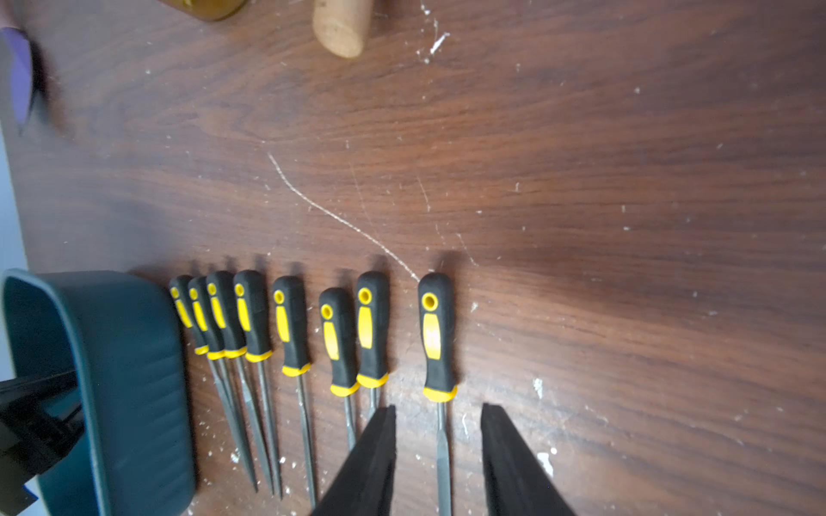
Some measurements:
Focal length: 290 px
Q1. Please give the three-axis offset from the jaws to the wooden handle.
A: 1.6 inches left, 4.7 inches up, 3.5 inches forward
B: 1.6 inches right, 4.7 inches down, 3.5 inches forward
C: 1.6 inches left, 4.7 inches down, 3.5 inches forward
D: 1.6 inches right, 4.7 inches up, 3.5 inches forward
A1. A

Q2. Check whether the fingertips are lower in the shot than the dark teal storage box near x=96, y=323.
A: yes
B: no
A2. A

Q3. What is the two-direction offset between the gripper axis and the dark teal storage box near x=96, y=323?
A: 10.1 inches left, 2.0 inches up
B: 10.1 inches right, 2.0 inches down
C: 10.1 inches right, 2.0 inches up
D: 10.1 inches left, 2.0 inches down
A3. D

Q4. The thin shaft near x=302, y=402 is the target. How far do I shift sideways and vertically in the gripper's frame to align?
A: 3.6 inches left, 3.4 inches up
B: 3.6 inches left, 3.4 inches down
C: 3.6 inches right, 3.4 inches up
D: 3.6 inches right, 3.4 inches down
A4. B

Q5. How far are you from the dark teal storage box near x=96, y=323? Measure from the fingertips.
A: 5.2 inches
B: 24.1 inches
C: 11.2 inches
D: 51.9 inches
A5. C

